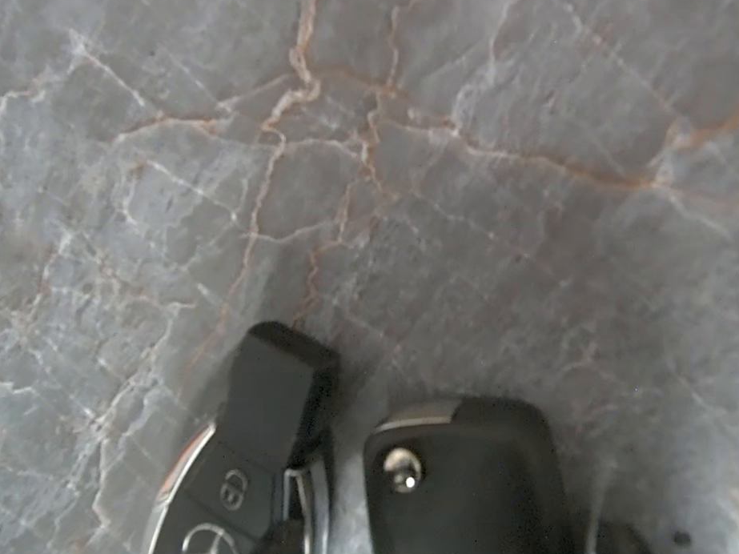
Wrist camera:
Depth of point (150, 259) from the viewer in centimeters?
12.1 centimeters
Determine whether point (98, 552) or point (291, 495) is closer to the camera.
point (291, 495)
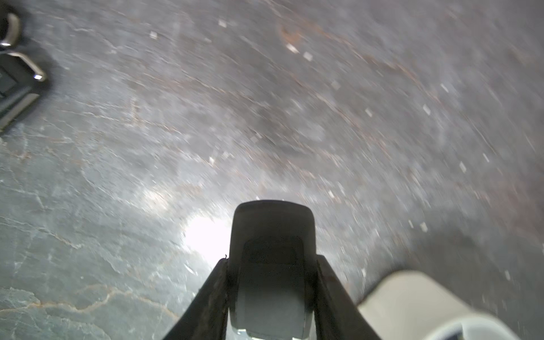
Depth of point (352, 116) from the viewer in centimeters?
17.3 centimeters
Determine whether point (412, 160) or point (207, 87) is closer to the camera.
point (207, 87)
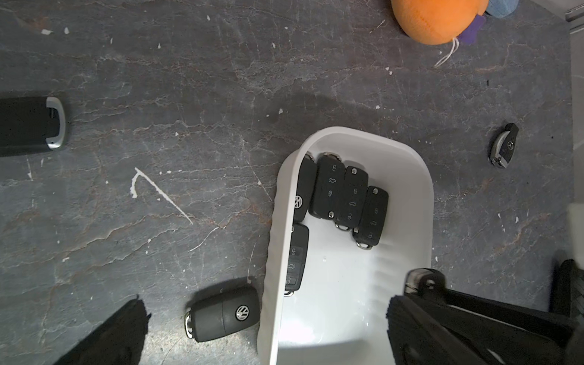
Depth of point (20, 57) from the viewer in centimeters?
17.7 centimeters
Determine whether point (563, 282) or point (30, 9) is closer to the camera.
point (30, 9)
